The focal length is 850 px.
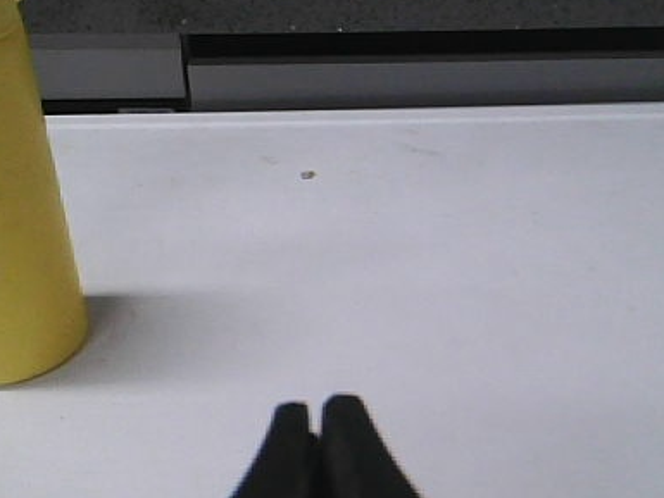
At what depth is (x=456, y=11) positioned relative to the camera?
21.03 inches

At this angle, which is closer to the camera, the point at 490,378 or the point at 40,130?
the point at 40,130

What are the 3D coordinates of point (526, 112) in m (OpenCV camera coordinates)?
(0.131, -0.092, 0.572)

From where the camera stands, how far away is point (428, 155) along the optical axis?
52.2 centimetres

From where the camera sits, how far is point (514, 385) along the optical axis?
35.1cm

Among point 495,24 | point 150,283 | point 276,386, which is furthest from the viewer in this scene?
point 495,24

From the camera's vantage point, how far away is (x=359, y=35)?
1.920 ft

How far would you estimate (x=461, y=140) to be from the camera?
53.9 cm

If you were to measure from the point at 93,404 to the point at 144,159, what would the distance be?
0.708 feet

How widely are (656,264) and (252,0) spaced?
11.25 inches

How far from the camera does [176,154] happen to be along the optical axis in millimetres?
528

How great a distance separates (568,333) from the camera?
0.378 metres

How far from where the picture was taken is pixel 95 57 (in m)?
0.565

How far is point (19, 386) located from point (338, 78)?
0.317 metres

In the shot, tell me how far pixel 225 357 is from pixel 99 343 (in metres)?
0.058

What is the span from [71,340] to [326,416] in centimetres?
27.5

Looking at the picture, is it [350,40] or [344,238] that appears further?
[350,40]

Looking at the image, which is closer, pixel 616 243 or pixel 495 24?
pixel 616 243

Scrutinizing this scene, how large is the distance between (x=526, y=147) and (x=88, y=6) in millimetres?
287

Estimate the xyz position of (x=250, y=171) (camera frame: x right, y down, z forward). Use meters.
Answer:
(-0.049, -0.047, 0.508)

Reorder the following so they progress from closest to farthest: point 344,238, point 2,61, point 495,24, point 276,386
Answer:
point 2,61, point 276,386, point 344,238, point 495,24

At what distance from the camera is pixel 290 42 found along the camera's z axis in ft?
1.890

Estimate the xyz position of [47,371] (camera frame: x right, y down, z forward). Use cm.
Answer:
(-12.0, 5.1, 35.7)
